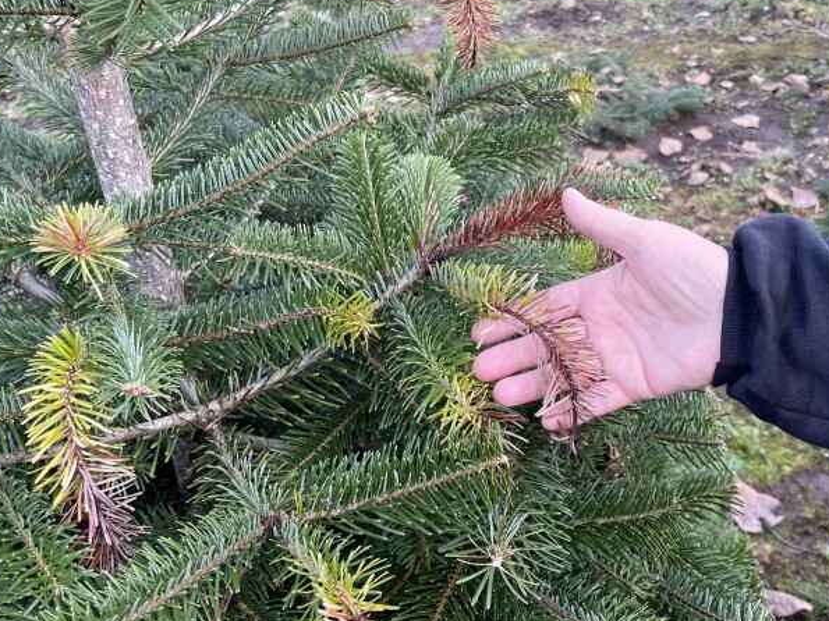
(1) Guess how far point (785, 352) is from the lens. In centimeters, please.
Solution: 63.8 cm from the camera.
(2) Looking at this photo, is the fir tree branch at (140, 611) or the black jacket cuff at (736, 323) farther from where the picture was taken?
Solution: The black jacket cuff lies farther out.
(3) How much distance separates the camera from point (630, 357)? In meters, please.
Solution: Around 0.697 m.
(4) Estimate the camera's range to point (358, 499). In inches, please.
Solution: Its depth is about 20.5 in.
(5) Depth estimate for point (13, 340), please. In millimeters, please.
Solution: 537 mm, roughly.
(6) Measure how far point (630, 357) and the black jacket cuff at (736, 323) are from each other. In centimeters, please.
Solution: roughly 8.3 cm
